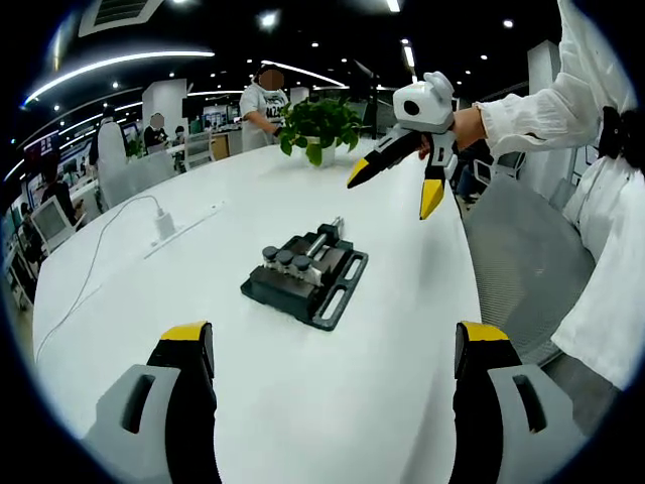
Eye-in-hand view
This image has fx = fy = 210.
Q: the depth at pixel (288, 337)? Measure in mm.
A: 213 mm, roughly.
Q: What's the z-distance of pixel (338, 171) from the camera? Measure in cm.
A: About 78.2 cm.
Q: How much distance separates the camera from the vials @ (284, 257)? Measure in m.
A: Roughly 0.233 m from the viewpoint.
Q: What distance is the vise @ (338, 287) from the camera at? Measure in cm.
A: 27.6 cm.
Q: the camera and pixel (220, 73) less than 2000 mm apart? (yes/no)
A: No
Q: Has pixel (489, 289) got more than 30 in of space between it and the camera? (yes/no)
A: No
